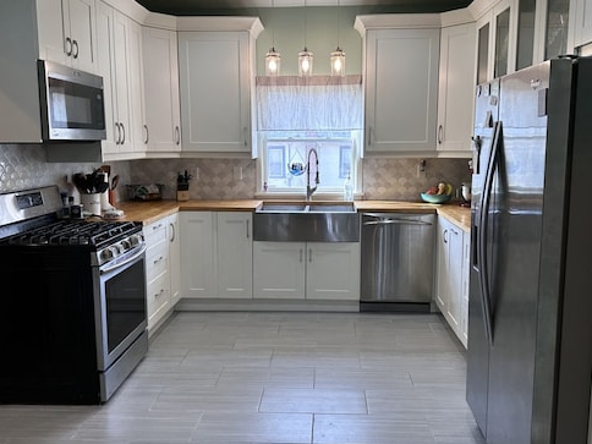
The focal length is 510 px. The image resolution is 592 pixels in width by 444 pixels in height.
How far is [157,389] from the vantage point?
3.01 metres

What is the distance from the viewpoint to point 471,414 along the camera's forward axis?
8.84ft

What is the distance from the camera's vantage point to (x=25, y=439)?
8.27ft

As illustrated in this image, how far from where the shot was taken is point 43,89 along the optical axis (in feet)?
8.84

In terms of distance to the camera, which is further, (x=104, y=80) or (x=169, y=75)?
(x=169, y=75)

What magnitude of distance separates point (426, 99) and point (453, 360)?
2.09m

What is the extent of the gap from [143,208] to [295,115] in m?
1.58

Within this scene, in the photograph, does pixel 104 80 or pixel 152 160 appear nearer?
pixel 104 80

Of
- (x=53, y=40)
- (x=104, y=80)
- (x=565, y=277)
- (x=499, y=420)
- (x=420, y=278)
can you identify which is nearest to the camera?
(x=565, y=277)

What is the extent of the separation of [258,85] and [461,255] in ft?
7.86

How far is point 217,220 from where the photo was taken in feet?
14.0

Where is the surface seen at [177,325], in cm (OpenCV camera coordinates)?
(-93, 82, 408)

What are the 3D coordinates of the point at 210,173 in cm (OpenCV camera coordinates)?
(-79, -46, 481)

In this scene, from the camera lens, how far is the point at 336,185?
15.9 feet

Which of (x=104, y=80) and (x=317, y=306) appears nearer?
(x=104, y=80)

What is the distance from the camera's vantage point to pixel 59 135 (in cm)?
280

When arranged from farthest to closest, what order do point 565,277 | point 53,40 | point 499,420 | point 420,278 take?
point 420,278 → point 53,40 → point 499,420 → point 565,277

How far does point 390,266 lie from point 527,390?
7.87ft

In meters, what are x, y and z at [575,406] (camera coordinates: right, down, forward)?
(0.92, 0.61, 1.68)

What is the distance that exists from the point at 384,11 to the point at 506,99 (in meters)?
2.79

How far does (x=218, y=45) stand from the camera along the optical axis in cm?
430

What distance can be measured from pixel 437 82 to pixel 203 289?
2.59 m

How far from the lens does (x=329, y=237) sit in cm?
418
